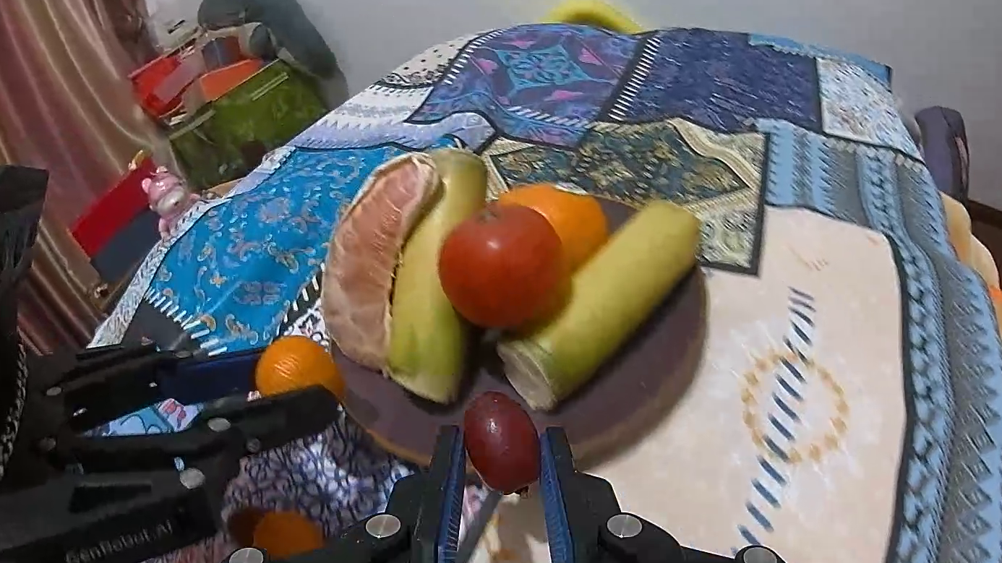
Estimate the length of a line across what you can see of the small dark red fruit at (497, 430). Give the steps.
True size ≈ 2.8 cm
Edges: (482, 394), (521, 488)
Apparent size = sqrt((521 - 482)^2 + (488 - 394)^2) = 102 px
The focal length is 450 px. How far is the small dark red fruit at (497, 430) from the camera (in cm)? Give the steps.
Depth = focal length * true size / apparent size = 450 * 2.8 / 102 = 12.4 cm
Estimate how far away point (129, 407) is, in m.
0.135
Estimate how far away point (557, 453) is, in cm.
10.1
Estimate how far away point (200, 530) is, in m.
0.086
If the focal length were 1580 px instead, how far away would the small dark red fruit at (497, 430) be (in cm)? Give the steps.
Depth = focal length * true size / apparent size = 1580 * 2.8 / 102 = 43.4 cm
